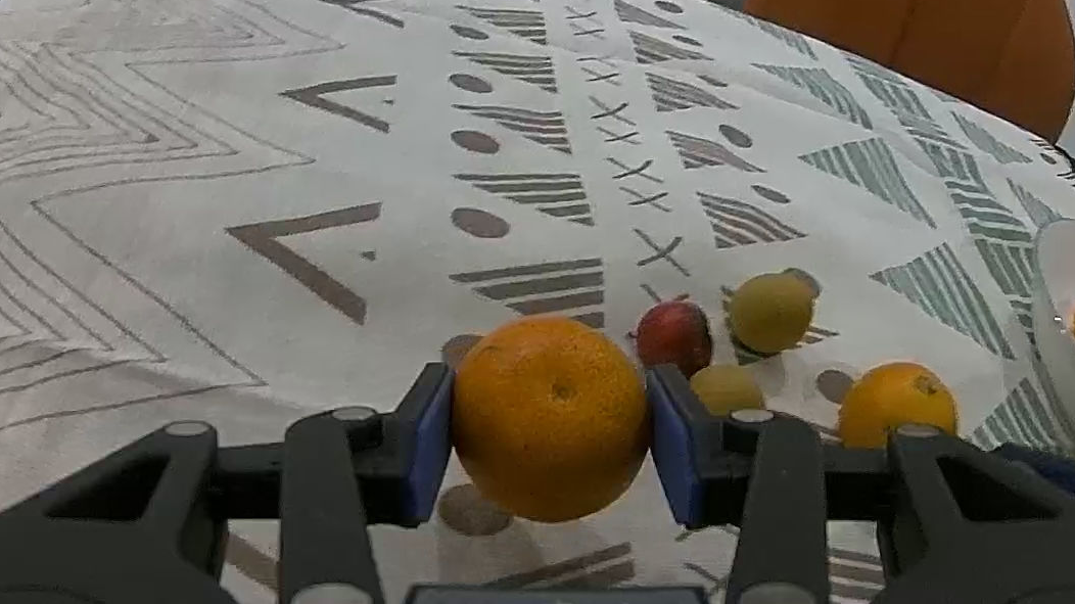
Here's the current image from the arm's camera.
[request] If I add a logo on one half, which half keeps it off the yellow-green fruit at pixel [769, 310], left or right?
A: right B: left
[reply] B
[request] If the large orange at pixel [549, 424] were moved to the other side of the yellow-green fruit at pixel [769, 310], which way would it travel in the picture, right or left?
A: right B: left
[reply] A
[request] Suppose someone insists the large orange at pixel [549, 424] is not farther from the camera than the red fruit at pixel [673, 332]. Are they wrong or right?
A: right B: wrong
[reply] A
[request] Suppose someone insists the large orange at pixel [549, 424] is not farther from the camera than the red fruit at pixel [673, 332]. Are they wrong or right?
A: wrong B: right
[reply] B
